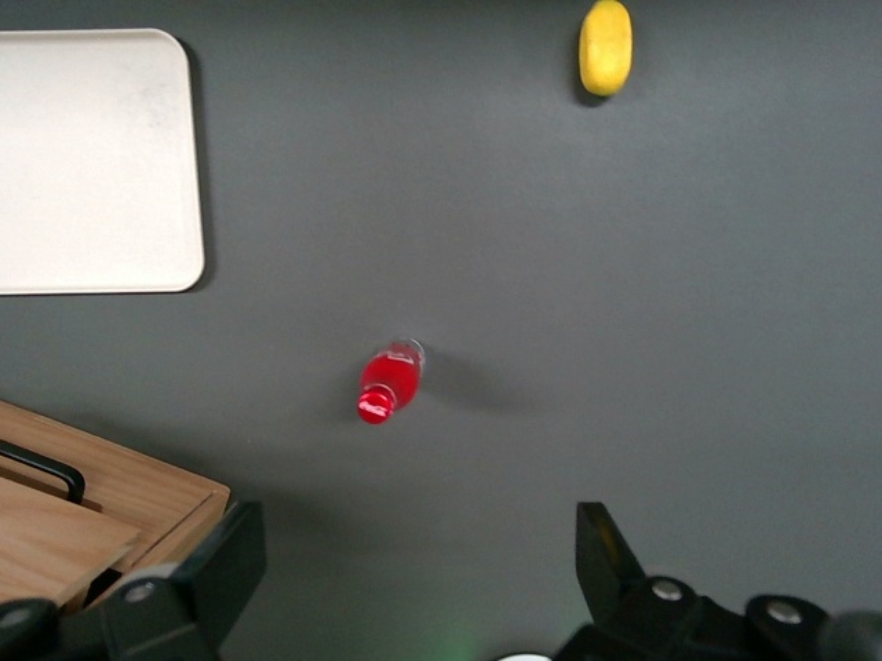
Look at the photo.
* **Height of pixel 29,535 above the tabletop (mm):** 224
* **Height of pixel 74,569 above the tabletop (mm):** 241
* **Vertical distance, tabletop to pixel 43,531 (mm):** 217
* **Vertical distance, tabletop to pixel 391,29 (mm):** 0
